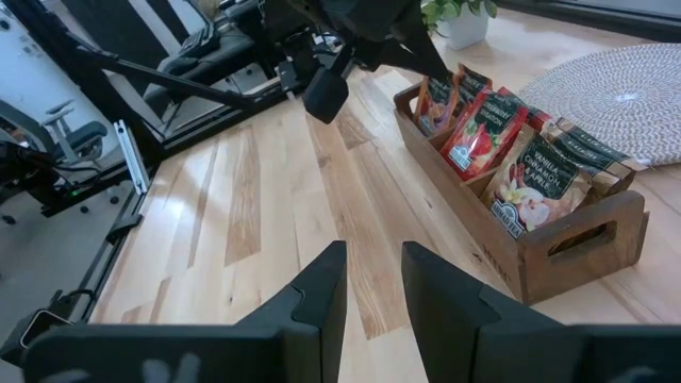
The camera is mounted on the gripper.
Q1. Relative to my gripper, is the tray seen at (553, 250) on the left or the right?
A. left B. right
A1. B

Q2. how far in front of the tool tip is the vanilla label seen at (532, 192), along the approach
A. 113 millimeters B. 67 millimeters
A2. A

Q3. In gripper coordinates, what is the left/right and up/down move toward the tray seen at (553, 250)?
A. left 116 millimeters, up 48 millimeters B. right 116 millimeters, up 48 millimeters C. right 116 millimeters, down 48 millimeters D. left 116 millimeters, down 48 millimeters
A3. C

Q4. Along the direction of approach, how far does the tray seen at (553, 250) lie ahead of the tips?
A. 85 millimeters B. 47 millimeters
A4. A

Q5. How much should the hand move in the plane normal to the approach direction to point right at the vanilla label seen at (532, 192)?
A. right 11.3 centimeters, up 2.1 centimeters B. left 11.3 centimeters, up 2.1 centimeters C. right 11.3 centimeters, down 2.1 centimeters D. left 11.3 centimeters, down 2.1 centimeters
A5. C

